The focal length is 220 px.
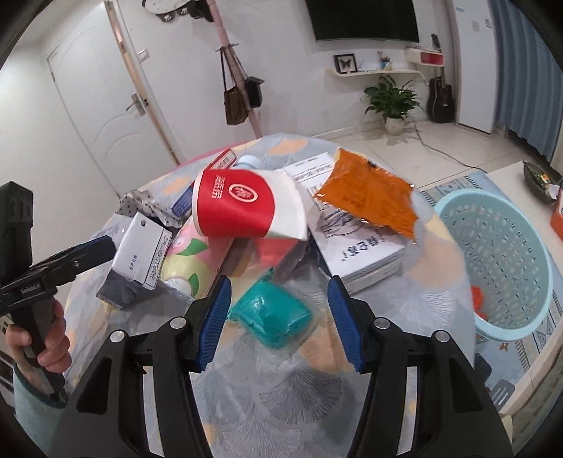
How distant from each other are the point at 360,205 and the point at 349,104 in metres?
1.895

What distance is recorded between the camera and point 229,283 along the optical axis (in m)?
0.113

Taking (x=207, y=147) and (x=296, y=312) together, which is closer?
(x=296, y=312)

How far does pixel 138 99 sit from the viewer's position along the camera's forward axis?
3.860 ft

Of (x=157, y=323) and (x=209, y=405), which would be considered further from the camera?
(x=157, y=323)

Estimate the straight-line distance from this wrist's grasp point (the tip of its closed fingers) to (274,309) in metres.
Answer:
0.015

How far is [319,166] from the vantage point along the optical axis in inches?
7.43

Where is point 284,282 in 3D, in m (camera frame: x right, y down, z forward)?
(0.002, 0.041, 0.164)

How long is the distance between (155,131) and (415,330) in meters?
1.908

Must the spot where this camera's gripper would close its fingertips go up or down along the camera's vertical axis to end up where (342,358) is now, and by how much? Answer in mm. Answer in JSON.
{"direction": "down", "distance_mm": 47}

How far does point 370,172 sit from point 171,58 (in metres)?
1.758

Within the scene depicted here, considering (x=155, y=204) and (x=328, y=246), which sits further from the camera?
(x=155, y=204)

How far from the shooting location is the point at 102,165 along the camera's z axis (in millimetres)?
1442

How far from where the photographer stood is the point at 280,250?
0.151 m

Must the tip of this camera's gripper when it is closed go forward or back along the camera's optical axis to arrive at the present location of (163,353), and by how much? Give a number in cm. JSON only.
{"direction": "back", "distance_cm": 7.4}

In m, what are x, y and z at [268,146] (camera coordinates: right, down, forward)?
(-0.020, -0.127, 0.318)

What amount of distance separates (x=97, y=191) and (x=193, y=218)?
2123mm

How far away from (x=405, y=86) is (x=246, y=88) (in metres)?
1.528

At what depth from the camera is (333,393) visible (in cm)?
10.4

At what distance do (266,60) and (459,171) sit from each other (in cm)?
165.7

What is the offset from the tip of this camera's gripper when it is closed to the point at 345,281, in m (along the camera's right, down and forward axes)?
(0.037, -0.006, -0.008)

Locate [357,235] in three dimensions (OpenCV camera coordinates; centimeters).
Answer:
(4.7, 0.4, 12.9)

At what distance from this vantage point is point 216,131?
1.584 meters

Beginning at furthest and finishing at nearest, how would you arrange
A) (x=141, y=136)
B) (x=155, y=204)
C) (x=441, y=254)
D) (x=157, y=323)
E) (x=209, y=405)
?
(x=141, y=136) > (x=155, y=204) > (x=157, y=323) > (x=441, y=254) > (x=209, y=405)

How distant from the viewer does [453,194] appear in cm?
27.9

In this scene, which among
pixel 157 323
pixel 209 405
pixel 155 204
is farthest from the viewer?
pixel 155 204

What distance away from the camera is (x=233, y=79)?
1126 mm
